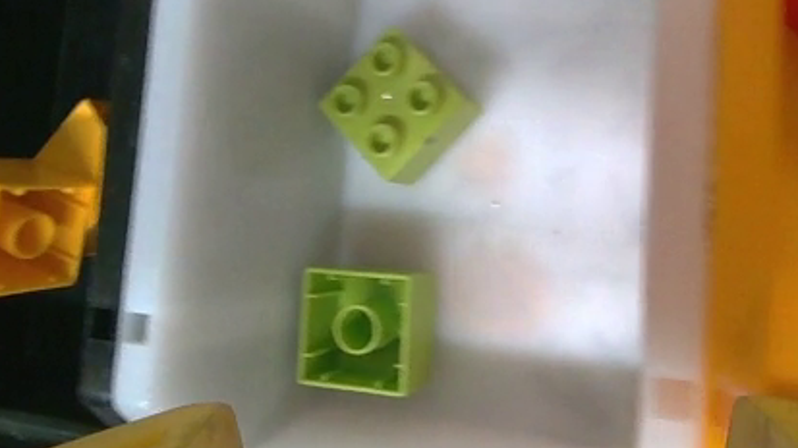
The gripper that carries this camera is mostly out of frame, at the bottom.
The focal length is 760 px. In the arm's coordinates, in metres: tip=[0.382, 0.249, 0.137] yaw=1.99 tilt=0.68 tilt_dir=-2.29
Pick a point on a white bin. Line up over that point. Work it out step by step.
White bin: pixel (509, 33)
Where the gripper would land: (623, 346)
Error right in the image ≈ -0.028 m
Error up in the image ≈ 0.090 m
Image right, in the arm's axes = (cos(yaw), sin(yaw)) = (cos(1.99), sin(1.99)) = (-0.407, 0.913)
Image up, in the arm's axes = (-sin(yaw), cos(yaw)) = (-0.913, -0.407)
Move = error right · image right + error up · image up = -0.028 · (-0.407, 0.913) + 0.090 · (-0.913, -0.407) = (-0.071, -0.062) m
Target = tip + move = (0.382, 0.249) + (-0.071, -0.062) = (0.311, 0.187) m
Distance to move = √((-0.071)² + (-0.062)²) = 0.094 m
Lined up before the move (within 0.02 m)? 0.094 ≥ 0.02, so no
